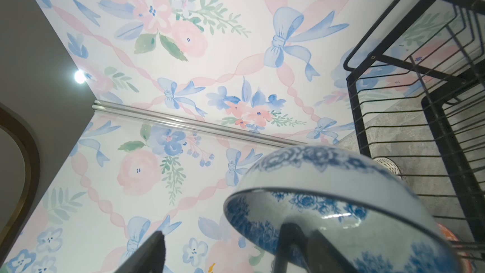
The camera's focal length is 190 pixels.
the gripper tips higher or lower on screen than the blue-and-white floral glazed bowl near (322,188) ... lower
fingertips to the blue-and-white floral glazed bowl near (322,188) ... 5.0 centimetres
